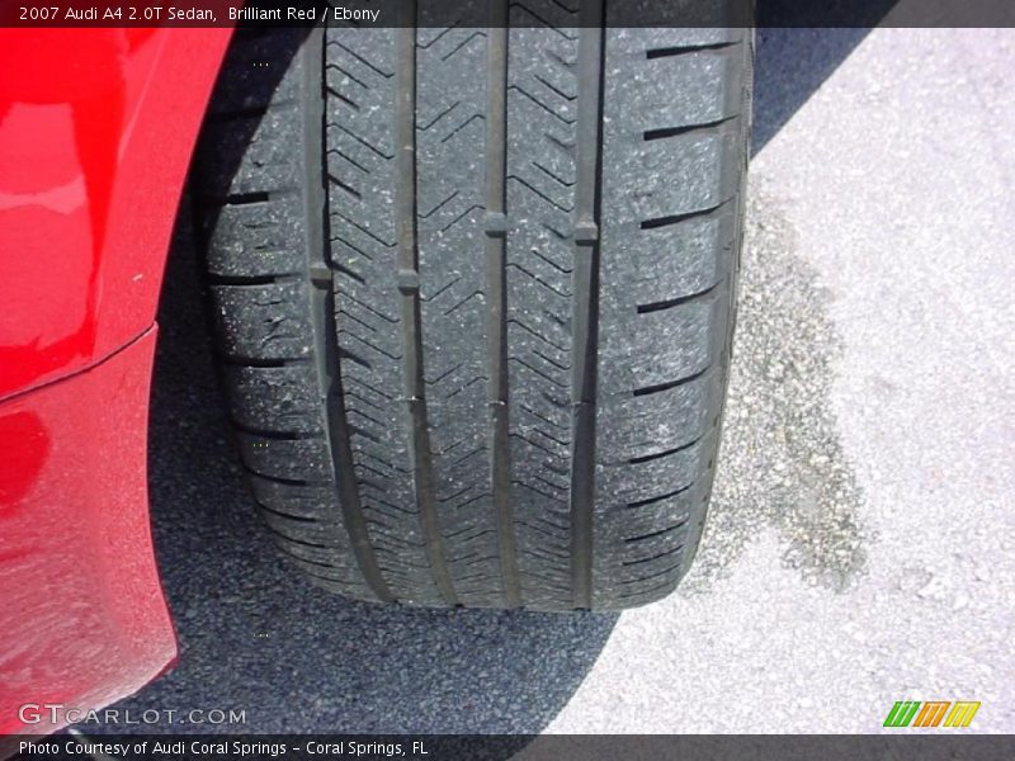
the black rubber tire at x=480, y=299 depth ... 61.1 cm.
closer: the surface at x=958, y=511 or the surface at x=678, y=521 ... The surface at x=678, y=521.
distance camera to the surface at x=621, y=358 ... 62.1 cm.
